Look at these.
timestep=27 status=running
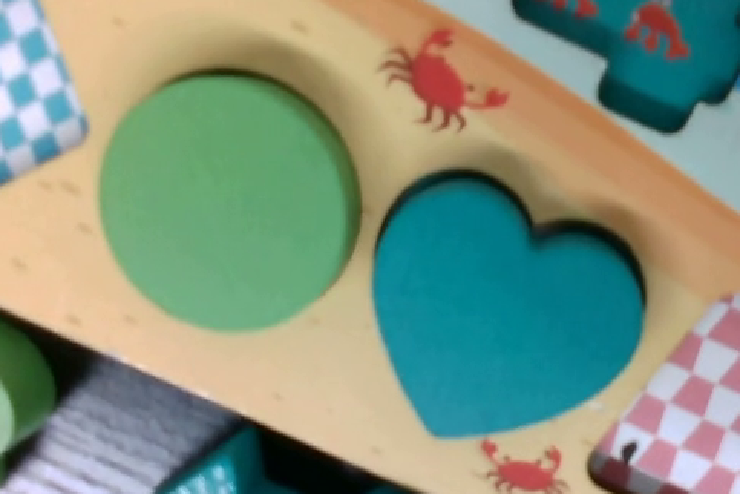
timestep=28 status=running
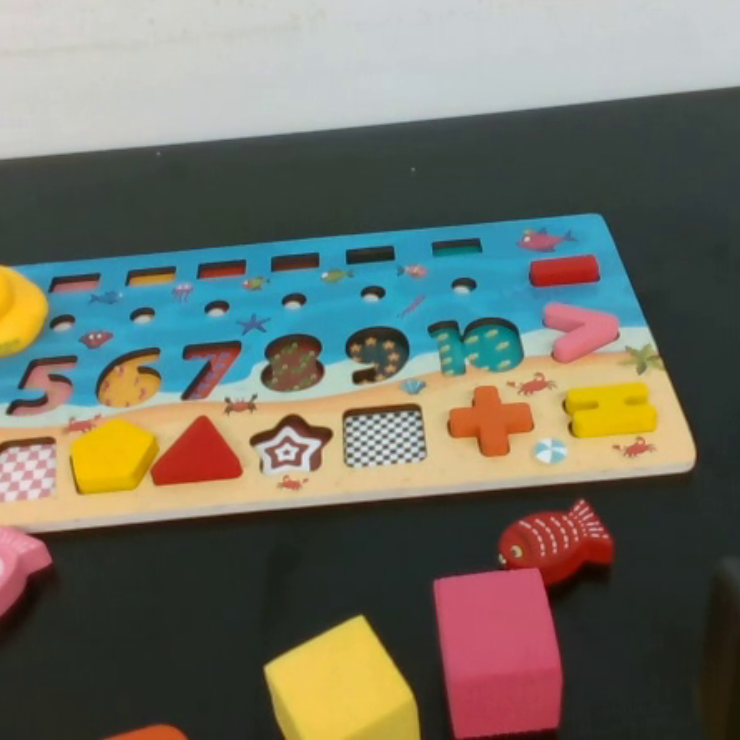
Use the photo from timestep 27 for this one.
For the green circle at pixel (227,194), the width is 3 cm.
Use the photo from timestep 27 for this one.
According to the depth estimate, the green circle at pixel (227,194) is 12 cm from the camera.
